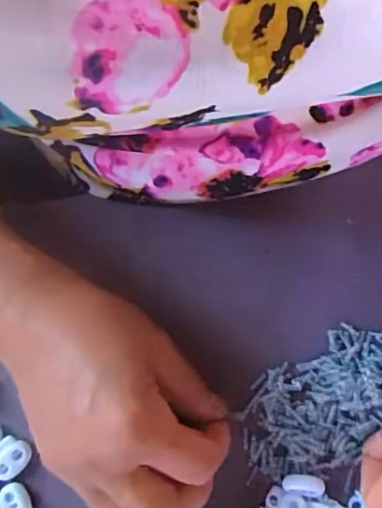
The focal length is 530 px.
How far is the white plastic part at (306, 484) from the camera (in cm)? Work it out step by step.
Edges: (282, 479), (325, 490)
Actual span: about 2.4 cm
Span in the image = sqrt((325 - 282)^2 + (490 - 479)^2) = 44 px
Depth = focal length * actual span / span in the image = 530 * 2.4 / 44 = 28.9 cm
